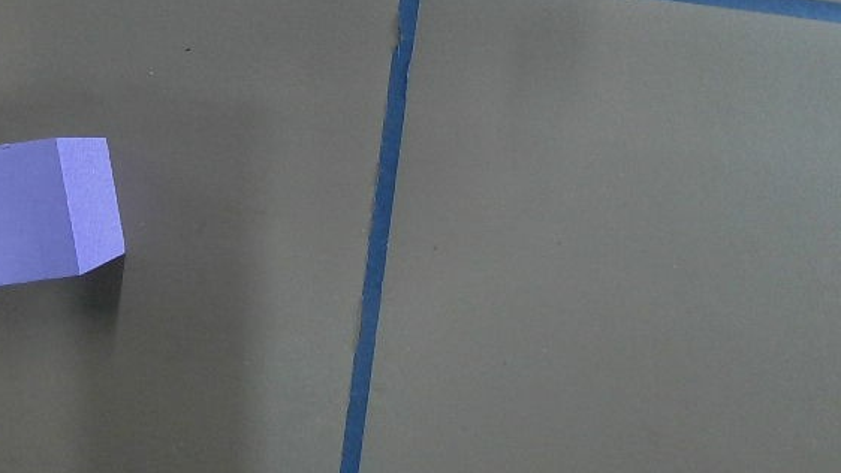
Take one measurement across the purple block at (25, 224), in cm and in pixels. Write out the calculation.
Real size ≈ 5.8 cm
Edges: (14, 144), (34, 279)
Apparent size = sqrt((34 - 14)^2 + (279 - 144)^2) = 136 px
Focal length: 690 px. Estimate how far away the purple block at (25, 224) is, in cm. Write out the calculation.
Distance from the camera = focal length * real size / apparent size = 690 * 5.8 / 136 = 29.4 cm
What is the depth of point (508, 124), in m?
0.36
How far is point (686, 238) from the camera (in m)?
0.36
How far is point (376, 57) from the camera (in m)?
0.35
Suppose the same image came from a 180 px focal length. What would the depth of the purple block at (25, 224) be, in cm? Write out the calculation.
Distance from the camera = focal length * real size / apparent size = 180 * 5.8 / 136 = 7.7 cm
